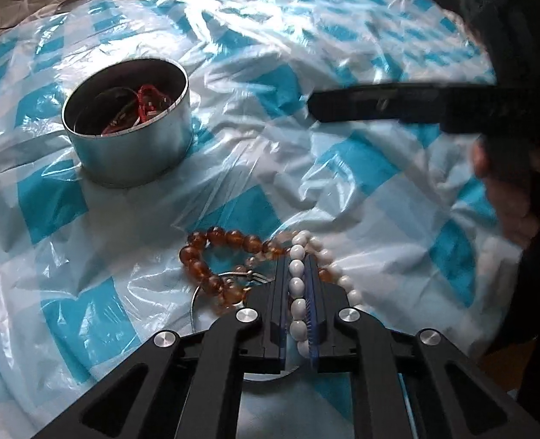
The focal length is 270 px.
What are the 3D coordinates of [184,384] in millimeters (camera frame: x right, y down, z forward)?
(-27, 51, 67)

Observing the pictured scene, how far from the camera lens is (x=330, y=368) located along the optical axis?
0.070m

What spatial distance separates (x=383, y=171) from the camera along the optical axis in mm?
193

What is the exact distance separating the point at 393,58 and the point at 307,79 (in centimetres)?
21.7

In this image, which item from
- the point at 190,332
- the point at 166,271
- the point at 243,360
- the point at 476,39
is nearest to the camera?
the point at 243,360

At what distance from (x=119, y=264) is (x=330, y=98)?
0.495ft

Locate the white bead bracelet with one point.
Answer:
(297, 295)

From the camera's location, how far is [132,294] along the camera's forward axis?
129 millimetres

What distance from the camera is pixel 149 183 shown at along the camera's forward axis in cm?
17.2

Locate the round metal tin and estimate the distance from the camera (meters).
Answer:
(128, 132), 0.132 meters

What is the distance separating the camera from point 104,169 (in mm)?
151

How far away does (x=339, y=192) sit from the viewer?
0.181 meters

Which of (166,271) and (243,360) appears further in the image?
(166,271)

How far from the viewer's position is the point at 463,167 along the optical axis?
223mm

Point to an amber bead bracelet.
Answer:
[216,249]

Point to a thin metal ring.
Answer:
(202, 297)

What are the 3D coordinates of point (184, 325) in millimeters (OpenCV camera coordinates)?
(-44, 55, 123)

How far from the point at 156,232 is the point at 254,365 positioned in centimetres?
11.3

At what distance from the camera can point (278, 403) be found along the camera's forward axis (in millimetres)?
105

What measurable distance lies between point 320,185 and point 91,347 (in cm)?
18.0

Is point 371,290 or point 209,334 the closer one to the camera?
point 209,334
